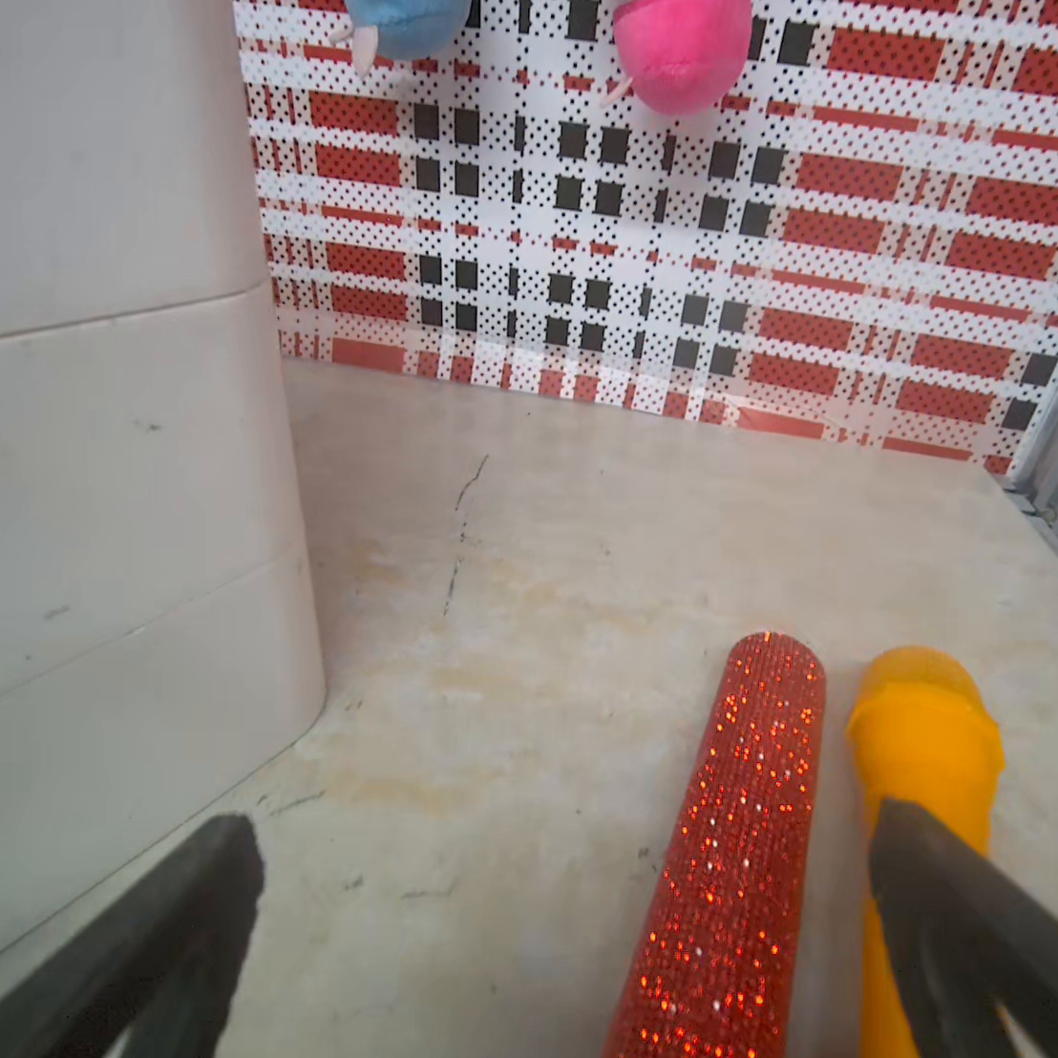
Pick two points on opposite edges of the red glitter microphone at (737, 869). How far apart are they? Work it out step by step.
Actual size: about 3.9 cm
Endpoints: (667, 849), (802, 889)
Size in pixels = sqrt((802 - 667)^2 + (889 - 849)^2) = 141 px
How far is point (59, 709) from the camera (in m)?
0.165
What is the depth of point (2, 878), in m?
0.170
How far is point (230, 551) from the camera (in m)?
0.187
